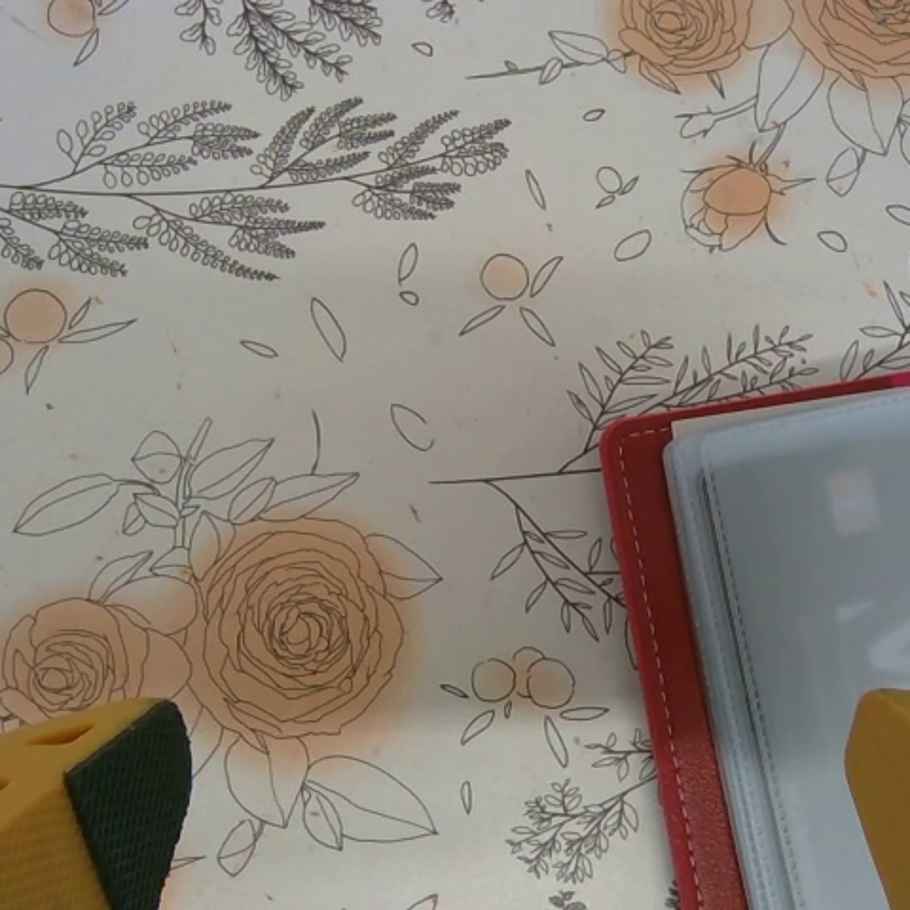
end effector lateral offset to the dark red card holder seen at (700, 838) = right 3.4 centimetres
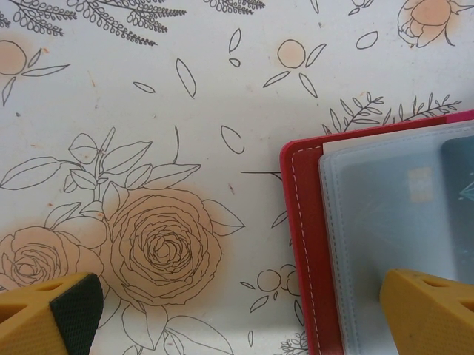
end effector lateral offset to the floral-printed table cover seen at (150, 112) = left 2.9 centimetres
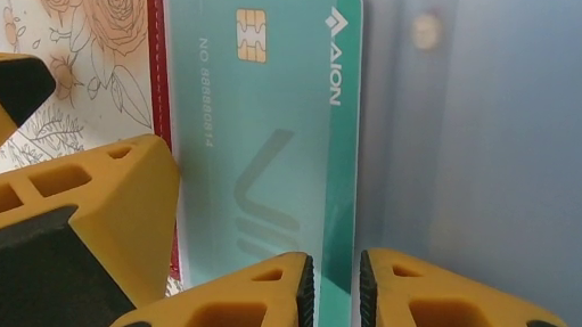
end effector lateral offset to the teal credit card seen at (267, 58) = left 1.5 centimetres
